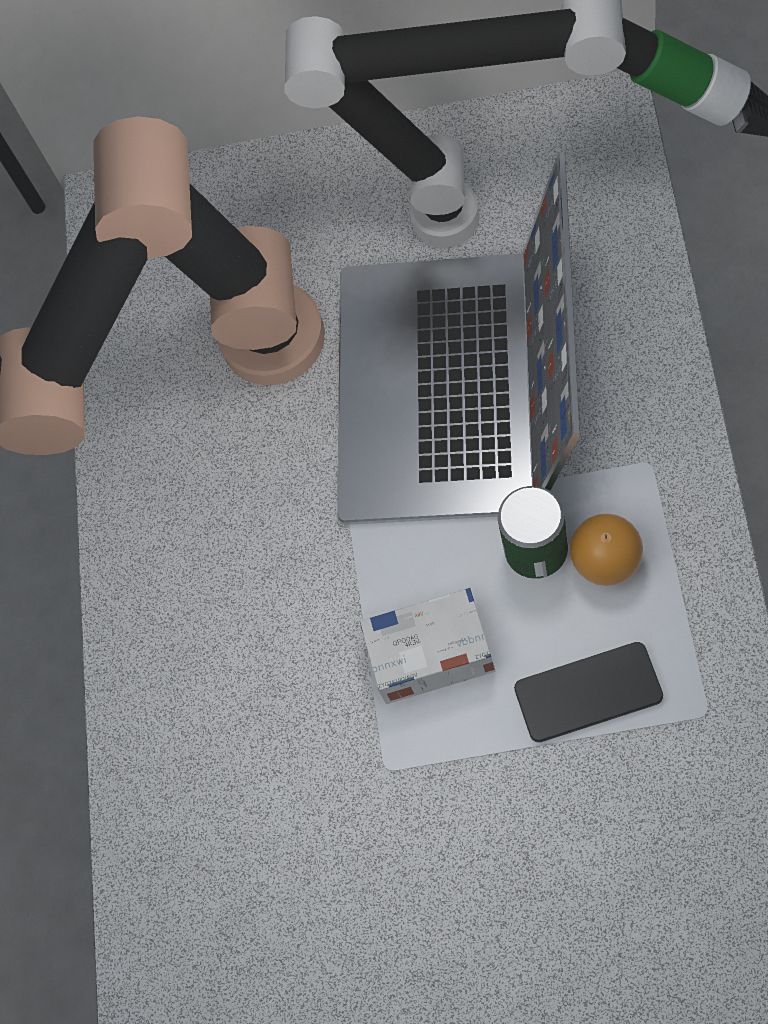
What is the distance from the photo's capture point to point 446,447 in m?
1.880

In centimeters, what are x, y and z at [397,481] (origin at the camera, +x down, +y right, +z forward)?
(-3.7, 1.6, 187.4)

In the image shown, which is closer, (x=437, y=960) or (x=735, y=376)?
(x=437, y=960)

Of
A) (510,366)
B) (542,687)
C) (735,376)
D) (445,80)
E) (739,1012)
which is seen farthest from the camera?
(735,376)

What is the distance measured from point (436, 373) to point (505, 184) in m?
0.291

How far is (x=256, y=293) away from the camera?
5.941 ft

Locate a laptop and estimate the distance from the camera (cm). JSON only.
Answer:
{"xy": [458, 377], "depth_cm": 191.3}

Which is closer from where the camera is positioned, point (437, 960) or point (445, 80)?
point (437, 960)

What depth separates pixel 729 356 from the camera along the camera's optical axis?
267.8cm

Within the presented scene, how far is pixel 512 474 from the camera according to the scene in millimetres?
1855

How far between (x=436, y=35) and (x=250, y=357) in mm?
464

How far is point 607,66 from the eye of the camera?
5.681ft

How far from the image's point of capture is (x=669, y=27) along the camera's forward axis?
2951mm

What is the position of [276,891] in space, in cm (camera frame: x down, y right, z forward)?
(41.9, -11.9, 172.5)

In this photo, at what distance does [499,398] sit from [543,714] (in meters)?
0.395

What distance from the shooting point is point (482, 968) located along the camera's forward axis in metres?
1.662

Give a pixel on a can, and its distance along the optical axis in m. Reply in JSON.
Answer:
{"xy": [533, 531], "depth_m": 1.719}

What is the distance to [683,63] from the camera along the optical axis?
5.716ft

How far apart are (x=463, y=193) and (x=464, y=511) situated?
1.285ft
